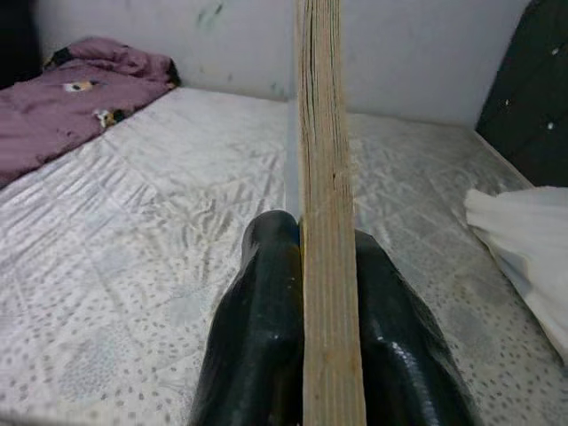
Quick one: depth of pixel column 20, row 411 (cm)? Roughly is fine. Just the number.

40

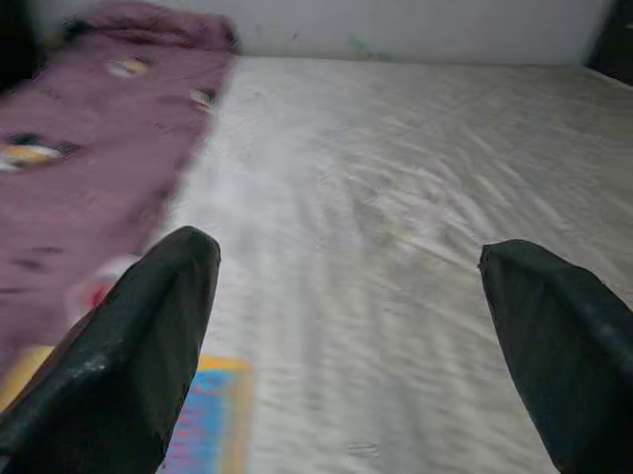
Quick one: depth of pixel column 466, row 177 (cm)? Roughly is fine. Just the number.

72

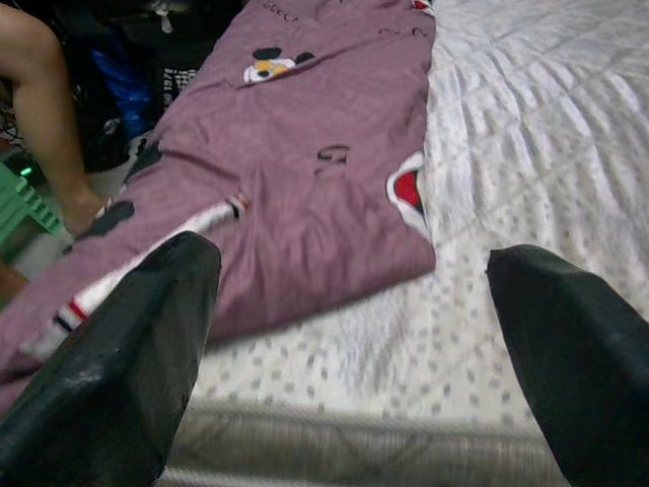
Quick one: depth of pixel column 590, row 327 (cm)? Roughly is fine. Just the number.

6

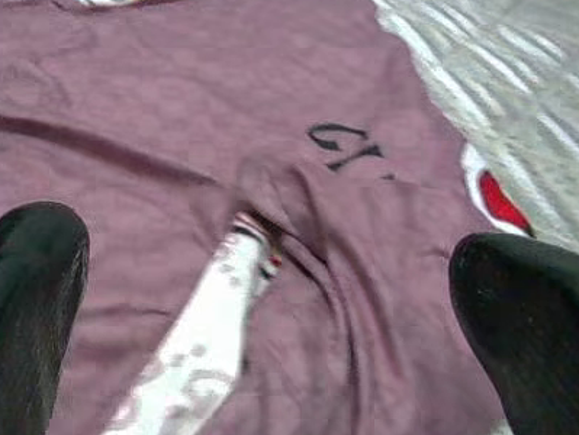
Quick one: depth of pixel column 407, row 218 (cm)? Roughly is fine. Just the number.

31

